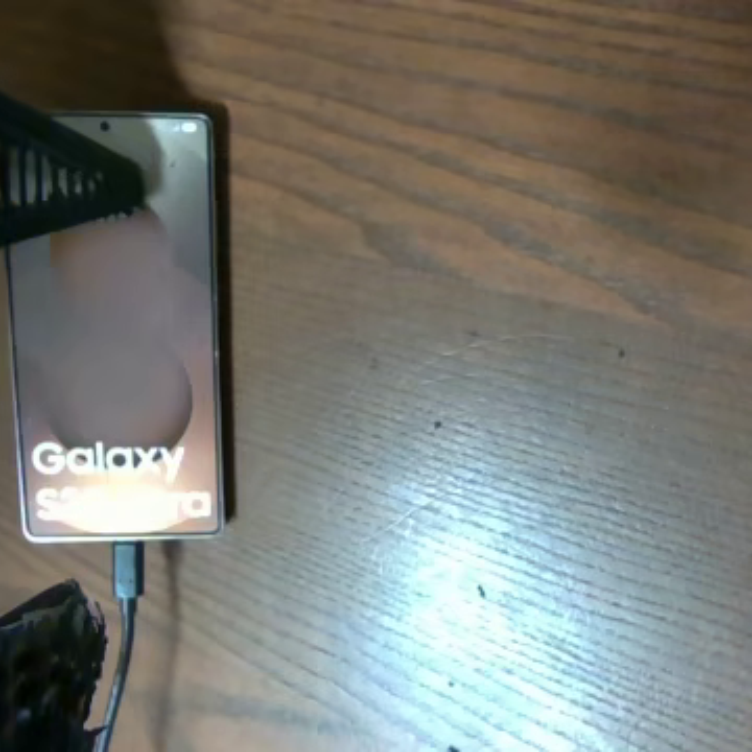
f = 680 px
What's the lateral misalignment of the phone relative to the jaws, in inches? 4.5 in left
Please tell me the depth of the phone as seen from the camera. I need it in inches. Roughly 10.2 in
